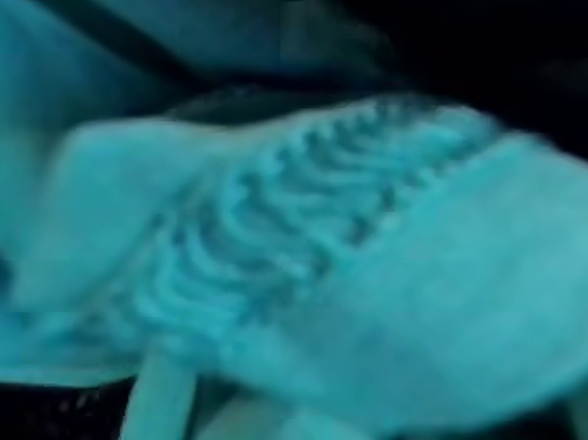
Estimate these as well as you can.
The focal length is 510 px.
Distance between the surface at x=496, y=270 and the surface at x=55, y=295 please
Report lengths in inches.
2.4 in

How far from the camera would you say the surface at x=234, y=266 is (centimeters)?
6.0 cm

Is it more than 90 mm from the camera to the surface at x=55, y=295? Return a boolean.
false

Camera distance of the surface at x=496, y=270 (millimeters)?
67 mm

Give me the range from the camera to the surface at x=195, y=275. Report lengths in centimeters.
6.2 cm

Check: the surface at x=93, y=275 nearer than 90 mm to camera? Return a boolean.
true

